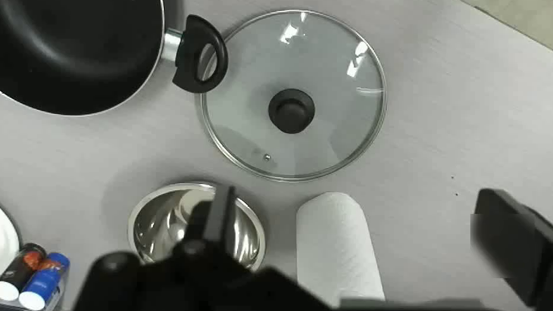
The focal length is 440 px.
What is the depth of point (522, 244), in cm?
13.1
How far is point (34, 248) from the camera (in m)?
0.74
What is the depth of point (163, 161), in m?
0.66
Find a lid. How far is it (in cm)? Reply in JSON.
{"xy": [329, 64], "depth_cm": 56.4}
